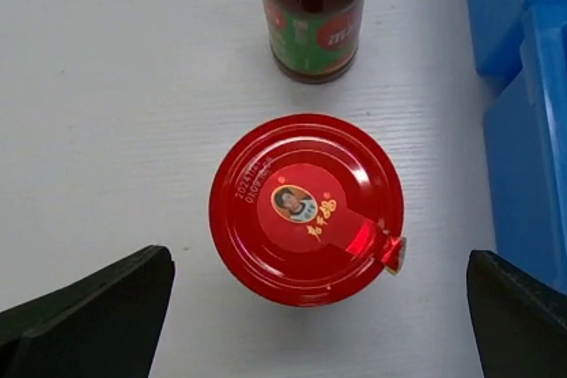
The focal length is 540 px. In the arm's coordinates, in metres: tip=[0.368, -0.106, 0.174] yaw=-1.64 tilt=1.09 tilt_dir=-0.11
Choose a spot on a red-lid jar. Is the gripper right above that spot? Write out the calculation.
Red-lid jar: at (307, 192)
Spot straight below the gripper: (314, 268)
Gap right in the picture ≈ -0.002 m
Gap up in the picture ≈ 0.025 m
Picture right, in the arm's axes = (cos(yaw), sin(yaw)) = (cos(-1.64), sin(-1.64)) = (-0.069, -0.998)
Picture up, in the arm's axes = (-sin(yaw), cos(yaw)) = (0.998, -0.069)
Move = gap right × picture right + gap up × picture up = -0.002 × (-0.069, -0.998) + 0.025 × (0.998, -0.069) = (0.025, 0.000) m
New position = tip + move = (0.368, -0.106) + (0.025, 0.000) = (0.393, -0.106) m
Length of the move = √(0.025² + 0.000²) = 0.025 m
Lined up (within 0.02 m)? 0.025 ≥ 0.02, so no
